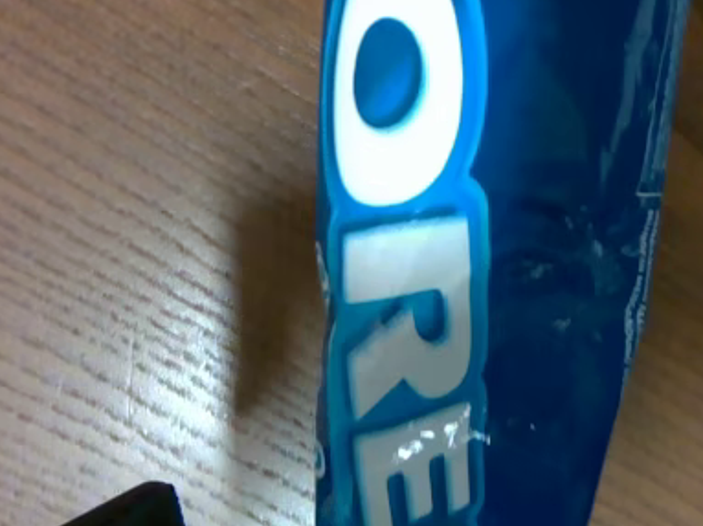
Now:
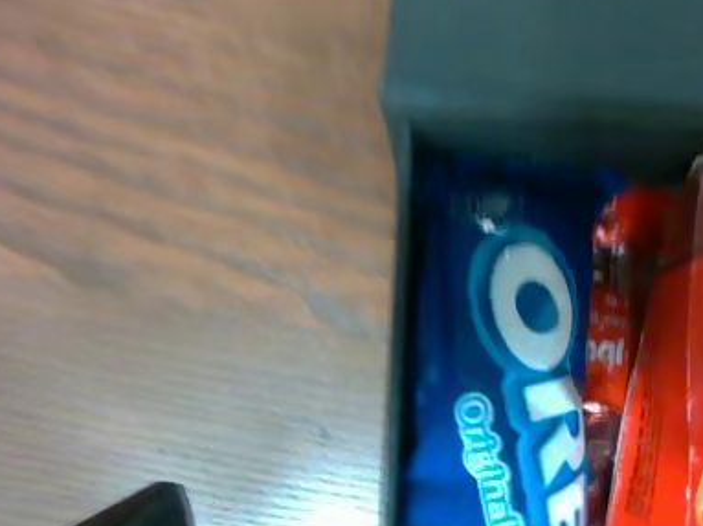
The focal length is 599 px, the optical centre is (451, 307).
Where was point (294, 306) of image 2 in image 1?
out of view
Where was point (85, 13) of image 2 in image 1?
out of view
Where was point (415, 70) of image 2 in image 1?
out of view
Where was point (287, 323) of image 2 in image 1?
out of view
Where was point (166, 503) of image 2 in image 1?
on the gripper
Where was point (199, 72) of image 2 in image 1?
out of view
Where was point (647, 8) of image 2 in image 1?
out of view
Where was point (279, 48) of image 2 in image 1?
out of view
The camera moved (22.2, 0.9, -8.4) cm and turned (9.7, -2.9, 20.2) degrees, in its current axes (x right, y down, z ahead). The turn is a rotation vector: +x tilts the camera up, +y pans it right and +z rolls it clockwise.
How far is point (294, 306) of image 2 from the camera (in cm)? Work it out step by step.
In image 1: out of view, so can't triangulate
Depth ≈ 20.0 cm
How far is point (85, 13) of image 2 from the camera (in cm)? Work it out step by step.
In image 1: out of view, so can't triangulate
Depth ≈ 19.3 cm
